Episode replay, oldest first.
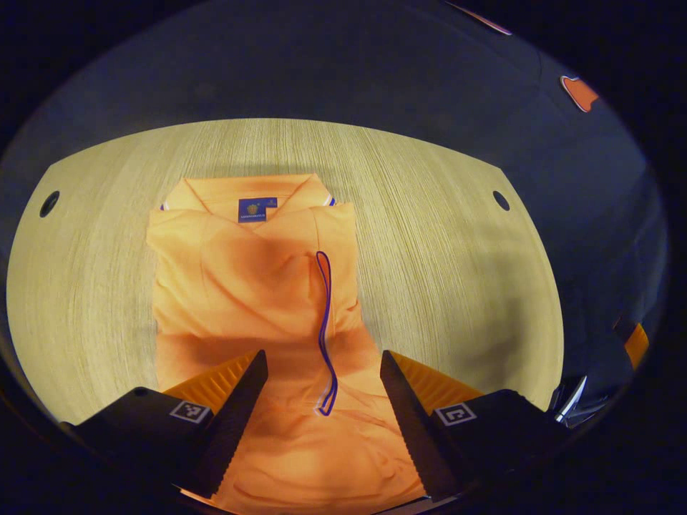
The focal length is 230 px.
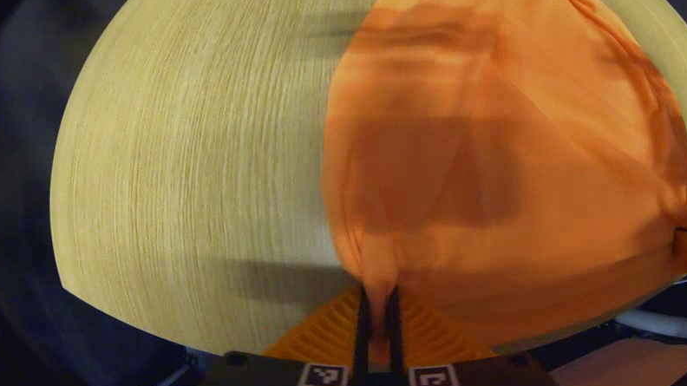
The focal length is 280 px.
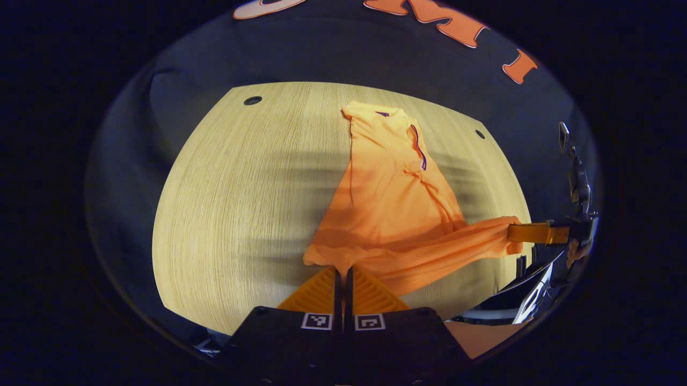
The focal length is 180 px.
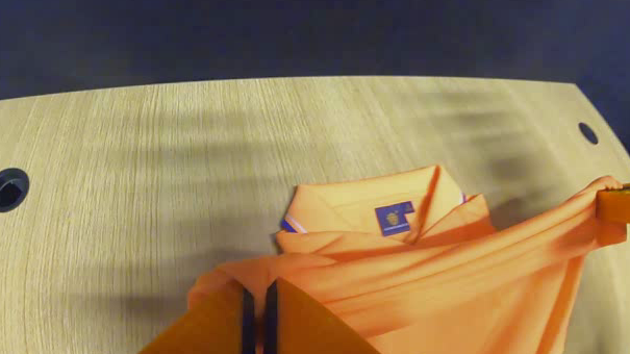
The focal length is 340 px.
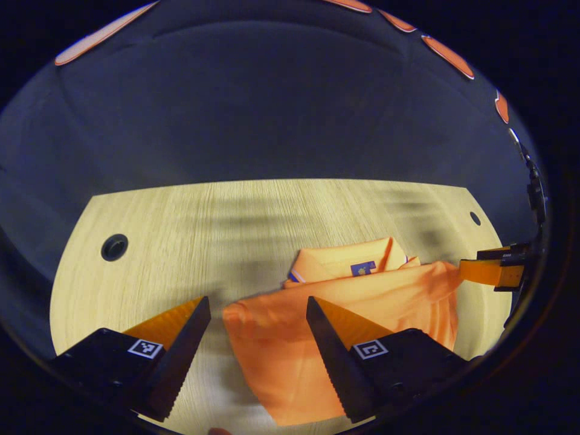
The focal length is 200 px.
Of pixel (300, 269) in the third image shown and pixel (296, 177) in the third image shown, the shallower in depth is pixel (300, 269) in the third image shown.
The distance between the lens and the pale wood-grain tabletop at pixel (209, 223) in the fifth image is 28.1 cm.
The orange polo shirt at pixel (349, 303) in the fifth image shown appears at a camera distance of 20.9 cm.
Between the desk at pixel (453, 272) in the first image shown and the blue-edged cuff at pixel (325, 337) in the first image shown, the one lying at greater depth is the desk.
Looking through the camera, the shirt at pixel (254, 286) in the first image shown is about 17.9 cm away.
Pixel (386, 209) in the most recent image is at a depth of 34.6 cm.
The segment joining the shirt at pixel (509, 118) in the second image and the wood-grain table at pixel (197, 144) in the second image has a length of 20.2 cm.
